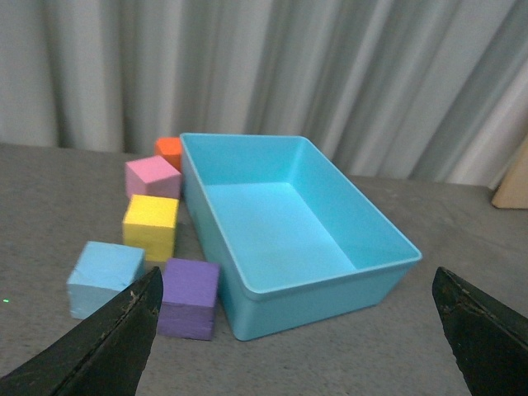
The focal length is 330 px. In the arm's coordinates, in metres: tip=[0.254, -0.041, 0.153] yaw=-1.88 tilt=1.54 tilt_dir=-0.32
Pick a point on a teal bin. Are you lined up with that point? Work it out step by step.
Teal bin: pixel (330, 293)
Spot straight below the gripper: below the picture
Error right in the picture ≈ 0.105 m
Error up in the picture ≈ 0.181 m
Picture right, in the arm's axes = (cos(yaw), sin(yaw)) = (cos(-1.88), sin(-1.88)) = (-0.304, -0.953)
Picture up, in the arm's axes = (-sin(yaw), cos(yaw)) = (0.953, -0.304)
Move = error right × picture right + error up × picture up = 0.105 × (-0.304, -0.953) + 0.181 × (0.953, -0.304) = (0.141, -0.155) m
Goal = tip + move = (0.254, -0.041) + (0.141, -0.155) = (0.395, -0.196) m
Length of the move = √(0.141² + (-0.155)²) = 0.210 m
Lined up (within 0.02 m)? 0.210 ≥ 0.02, so no
